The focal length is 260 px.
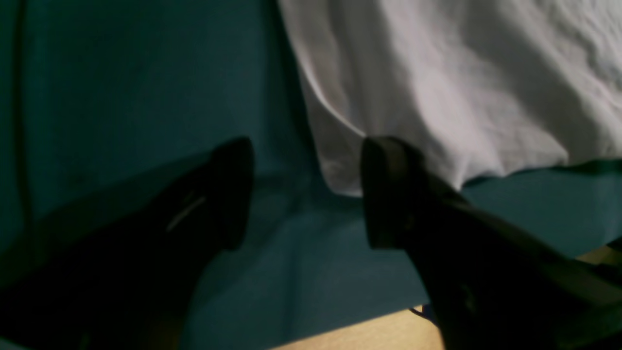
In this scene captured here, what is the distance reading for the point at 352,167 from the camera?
5.10 inches

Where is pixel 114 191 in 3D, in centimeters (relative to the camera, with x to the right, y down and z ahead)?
(-7.7, 0.5, 10.1)

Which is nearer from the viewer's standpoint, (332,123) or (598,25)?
(332,123)

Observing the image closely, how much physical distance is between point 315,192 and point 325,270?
44mm

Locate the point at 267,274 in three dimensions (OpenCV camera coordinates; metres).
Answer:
(-0.024, 0.048, 0.130)

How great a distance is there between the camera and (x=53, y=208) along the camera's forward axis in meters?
0.094

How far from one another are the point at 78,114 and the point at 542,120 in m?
0.252

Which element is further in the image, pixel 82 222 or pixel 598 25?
pixel 598 25

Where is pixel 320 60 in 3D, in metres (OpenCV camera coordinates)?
(0.002, -0.055, 0.124)

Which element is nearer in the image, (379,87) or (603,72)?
(379,87)

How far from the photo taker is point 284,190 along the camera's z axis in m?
0.127

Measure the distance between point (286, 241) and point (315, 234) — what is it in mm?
15

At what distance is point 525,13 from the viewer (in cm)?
16.5

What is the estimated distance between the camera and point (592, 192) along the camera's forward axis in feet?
0.738

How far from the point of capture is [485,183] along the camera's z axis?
167mm

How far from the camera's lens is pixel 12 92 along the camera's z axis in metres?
0.086

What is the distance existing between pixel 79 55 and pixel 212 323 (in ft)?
0.399

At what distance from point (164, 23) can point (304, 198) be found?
0.093 meters

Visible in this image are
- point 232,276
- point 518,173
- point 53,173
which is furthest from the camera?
point 518,173

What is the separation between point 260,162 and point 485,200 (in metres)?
0.144

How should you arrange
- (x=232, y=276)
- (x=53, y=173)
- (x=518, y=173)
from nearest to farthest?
(x=53, y=173)
(x=232, y=276)
(x=518, y=173)

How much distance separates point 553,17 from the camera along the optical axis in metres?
0.174

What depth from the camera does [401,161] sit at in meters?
0.081
